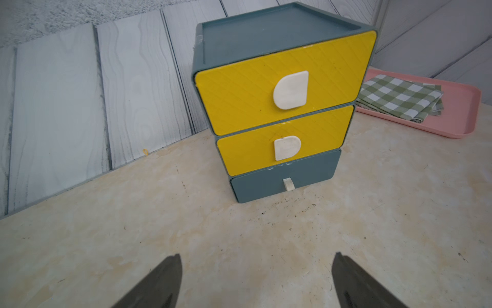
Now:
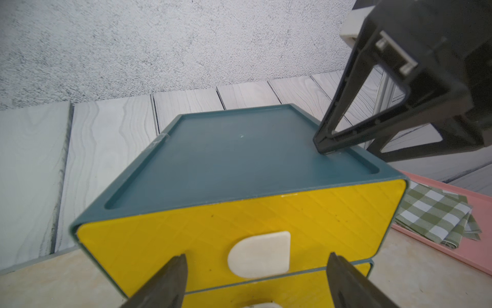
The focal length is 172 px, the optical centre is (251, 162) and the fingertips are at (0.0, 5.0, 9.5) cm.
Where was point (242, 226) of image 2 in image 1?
[280, 73]
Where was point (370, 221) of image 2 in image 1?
[354, 68]
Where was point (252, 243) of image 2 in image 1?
[287, 80]
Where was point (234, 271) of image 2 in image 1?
[276, 103]
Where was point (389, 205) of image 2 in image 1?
[366, 52]
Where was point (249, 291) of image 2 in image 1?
[281, 131]
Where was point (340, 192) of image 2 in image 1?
[337, 43]
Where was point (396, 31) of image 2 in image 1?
out of view
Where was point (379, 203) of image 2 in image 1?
[359, 52]
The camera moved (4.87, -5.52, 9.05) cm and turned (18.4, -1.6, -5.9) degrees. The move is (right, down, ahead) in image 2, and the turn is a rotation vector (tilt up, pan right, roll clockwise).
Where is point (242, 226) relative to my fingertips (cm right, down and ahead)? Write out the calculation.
In image 1: (280, 73)
Lens distortion: small, but non-square pixels can throw off triangulation
Depth by eye ≈ 10.2 cm
Right of the camera ≈ -0.5 cm
Down from the camera ≈ 3.5 cm
Offset = (right, down, depth) − fingertips = (-0.5, 3.5, 10.2) − (0.0, 5.0, 9.5) = (-0.5, -1.5, 0.7) cm
Is that point where the fingertips would close? maybe
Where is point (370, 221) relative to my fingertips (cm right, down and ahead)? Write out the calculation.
In image 1: (354, 68)
Lens distortion: small, but non-square pixels can throw off triangulation
Depth by eye ≈ 11.5 cm
Right of the camera ≈ 7.9 cm
Down from the camera ≈ 3.7 cm
Offset = (right, down, depth) − fingertips = (7.9, 3.7, 11.5) − (0.0, 5.0, 9.5) = (7.9, -1.3, 2.0) cm
Is that point where the fingertips would close? no
